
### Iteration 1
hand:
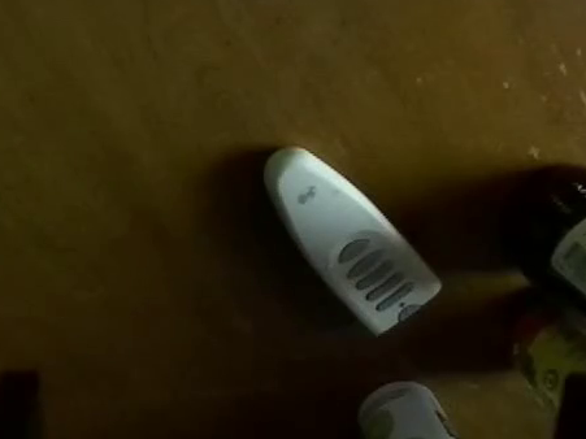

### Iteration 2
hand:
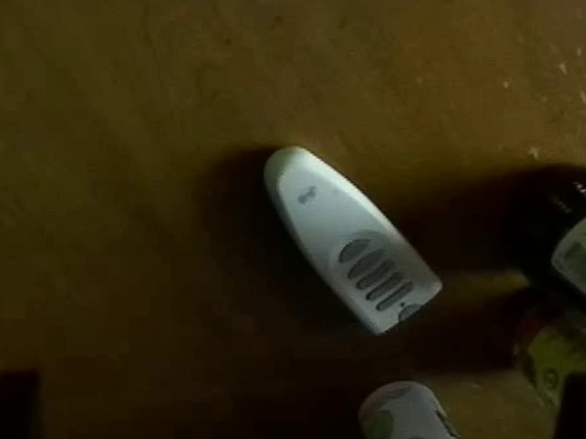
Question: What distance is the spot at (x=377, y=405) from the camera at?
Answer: around 24.4 in

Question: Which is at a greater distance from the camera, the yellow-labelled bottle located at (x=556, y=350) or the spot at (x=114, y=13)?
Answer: the yellow-labelled bottle located at (x=556, y=350)

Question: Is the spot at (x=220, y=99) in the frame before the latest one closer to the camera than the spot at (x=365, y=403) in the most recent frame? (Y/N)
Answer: Y

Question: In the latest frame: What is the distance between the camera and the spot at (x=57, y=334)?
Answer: around 21.6 in

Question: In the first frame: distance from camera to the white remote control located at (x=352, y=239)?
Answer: around 21.7 in

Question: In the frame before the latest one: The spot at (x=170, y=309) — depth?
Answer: around 22.2 in

